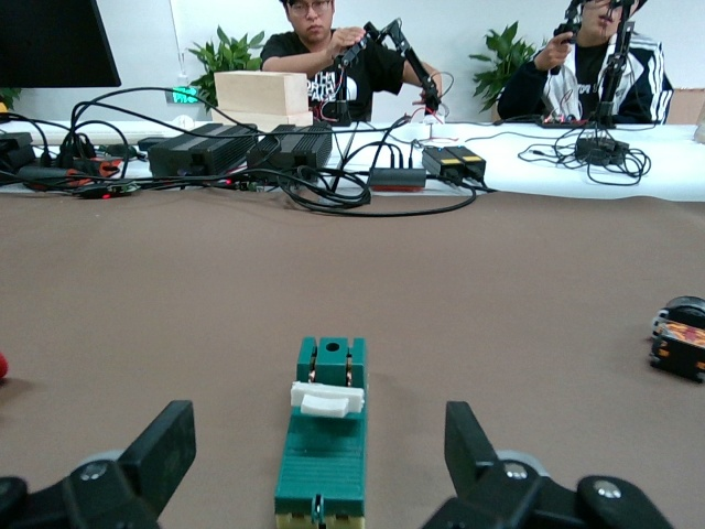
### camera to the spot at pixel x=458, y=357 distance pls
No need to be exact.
Somewhere near 33 cm.

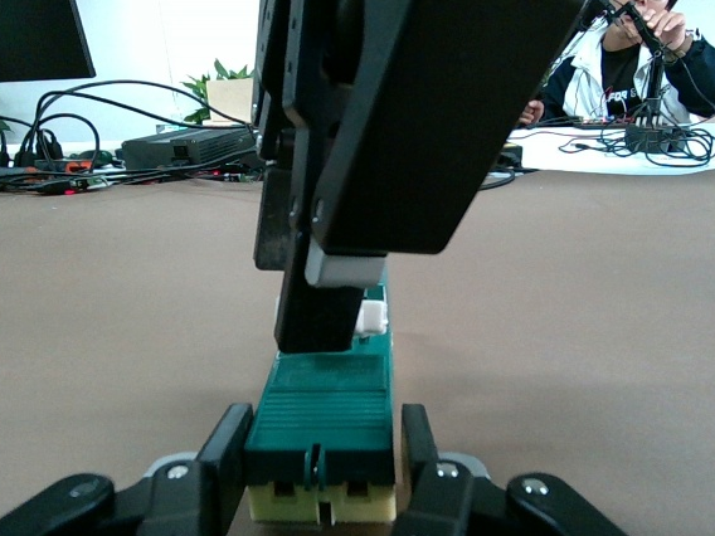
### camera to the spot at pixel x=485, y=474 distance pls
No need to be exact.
Somewhere near 15 cm.

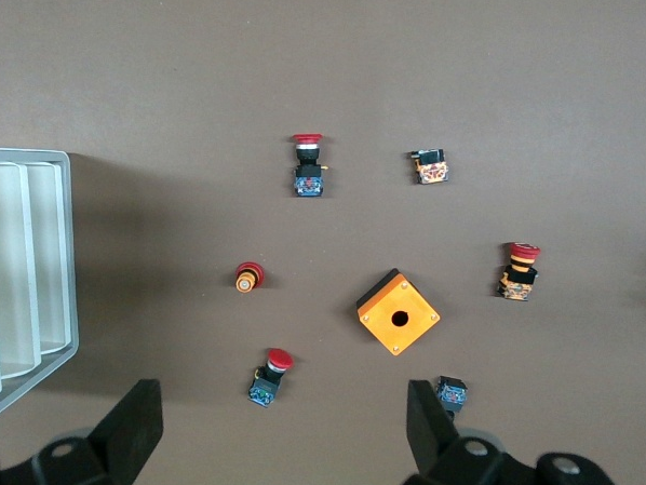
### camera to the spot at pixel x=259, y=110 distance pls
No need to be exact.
Somewhere near 54 cm.

